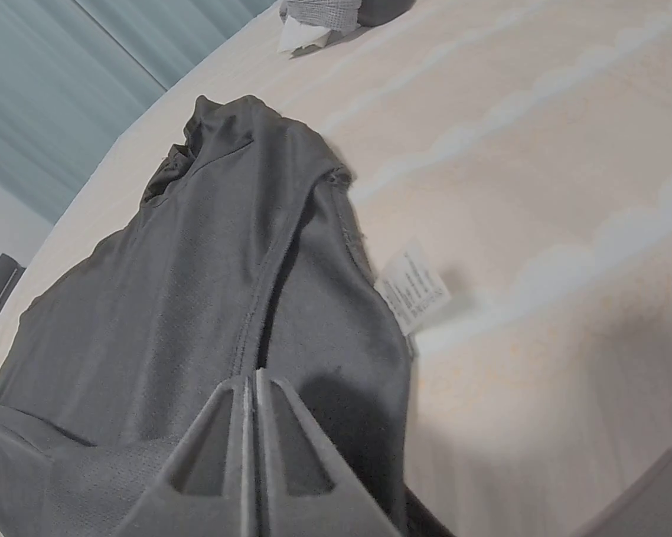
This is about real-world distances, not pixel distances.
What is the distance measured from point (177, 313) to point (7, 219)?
258.0 centimetres

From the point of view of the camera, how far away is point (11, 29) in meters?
0.70

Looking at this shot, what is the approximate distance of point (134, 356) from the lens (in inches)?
6.14

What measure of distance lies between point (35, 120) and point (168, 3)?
4.073 ft

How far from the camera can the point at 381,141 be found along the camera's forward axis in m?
0.16

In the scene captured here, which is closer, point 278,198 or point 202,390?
point 202,390

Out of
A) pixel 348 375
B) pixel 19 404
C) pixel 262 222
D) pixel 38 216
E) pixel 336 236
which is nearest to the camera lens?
pixel 348 375

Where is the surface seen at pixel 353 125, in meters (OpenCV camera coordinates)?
(0.014, -0.086, 0.179)

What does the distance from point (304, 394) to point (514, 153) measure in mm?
121

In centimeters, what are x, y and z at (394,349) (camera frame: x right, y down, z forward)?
(1.9, 2.6, 10.1)

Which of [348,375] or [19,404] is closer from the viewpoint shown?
[348,375]

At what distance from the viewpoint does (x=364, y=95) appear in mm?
190

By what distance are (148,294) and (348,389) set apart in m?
0.16

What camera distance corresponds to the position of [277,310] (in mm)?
136

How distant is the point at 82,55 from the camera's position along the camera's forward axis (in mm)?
999

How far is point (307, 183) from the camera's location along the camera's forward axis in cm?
14.9

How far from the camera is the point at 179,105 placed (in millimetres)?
574

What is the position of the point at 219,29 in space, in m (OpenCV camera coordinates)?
(-0.490, -1.134, 1.111)

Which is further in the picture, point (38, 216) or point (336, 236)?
point (38, 216)

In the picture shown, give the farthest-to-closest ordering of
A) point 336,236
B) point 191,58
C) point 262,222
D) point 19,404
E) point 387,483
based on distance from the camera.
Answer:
point 191,58
point 19,404
point 262,222
point 336,236
point 387,483

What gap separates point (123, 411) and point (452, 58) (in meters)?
0.28

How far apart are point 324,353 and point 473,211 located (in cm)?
7.5

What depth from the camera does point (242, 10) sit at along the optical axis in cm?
107.1
